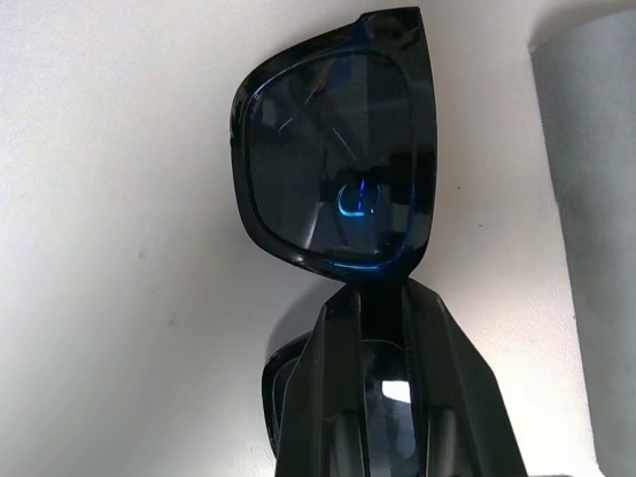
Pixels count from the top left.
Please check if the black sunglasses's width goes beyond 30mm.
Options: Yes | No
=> Yes
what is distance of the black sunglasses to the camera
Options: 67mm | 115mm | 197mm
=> 115mm
